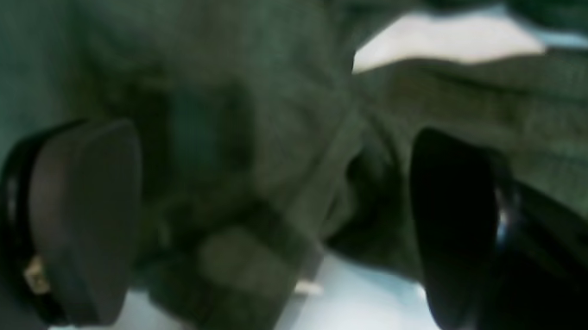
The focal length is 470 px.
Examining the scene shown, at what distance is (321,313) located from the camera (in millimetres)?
173

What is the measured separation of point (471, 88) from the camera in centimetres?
14.4

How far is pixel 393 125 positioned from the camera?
13.9cm

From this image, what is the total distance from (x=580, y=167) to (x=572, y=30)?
0.141ft

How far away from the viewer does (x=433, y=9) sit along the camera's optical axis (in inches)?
5.65

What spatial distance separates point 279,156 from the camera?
138 millimetres

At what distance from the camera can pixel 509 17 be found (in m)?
0.143

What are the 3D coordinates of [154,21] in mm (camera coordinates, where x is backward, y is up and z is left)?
(-139, 41, 41)

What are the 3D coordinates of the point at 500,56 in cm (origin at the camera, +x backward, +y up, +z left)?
(-14.3, 3.1, -6.0)

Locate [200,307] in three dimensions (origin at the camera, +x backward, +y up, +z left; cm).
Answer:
(-14.3, -4.4, 2.9)

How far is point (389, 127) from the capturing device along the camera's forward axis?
0.454 feet

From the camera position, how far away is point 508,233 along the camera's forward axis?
75mm

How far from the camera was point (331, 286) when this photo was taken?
0.172 meters
